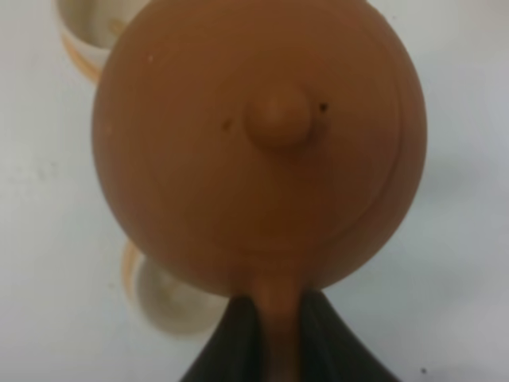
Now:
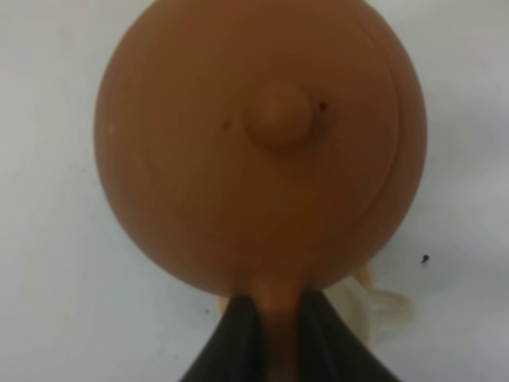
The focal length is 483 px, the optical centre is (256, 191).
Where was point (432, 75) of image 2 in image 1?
hidden
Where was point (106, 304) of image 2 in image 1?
[22, 283]
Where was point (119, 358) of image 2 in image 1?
[35, 331]
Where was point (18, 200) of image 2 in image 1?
out of view
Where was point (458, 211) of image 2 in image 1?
hidden
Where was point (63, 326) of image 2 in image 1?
out of view
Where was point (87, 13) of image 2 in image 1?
[3, 38]
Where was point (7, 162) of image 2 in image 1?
out of view
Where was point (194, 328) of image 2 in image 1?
[103, 302]
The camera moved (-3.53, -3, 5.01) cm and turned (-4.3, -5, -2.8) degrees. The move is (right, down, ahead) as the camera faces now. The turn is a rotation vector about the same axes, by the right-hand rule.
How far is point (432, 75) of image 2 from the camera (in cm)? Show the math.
In image 1: hidden, so can't triangulate
Depth by eye: about 25.5 cm
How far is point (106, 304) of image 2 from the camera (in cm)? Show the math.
In image 1: (22, 283)
Lens distortion: small
Without the rotation = (22, 283) rotated by (4.3, 5, 2.8) degrees = (71, 233)
Disparity in y = 233 - 304 = -71 px
Pixels from centre = 233 - 191 = 42 px
Depth = (focal length * move down - pixels from centre * move ahead) / disparity = (483 * (-3) - 42 * 5.01) / (-71) = (-1449 - 210.42) / (-71) = -1659.42 / (-71) = 23.4 cm
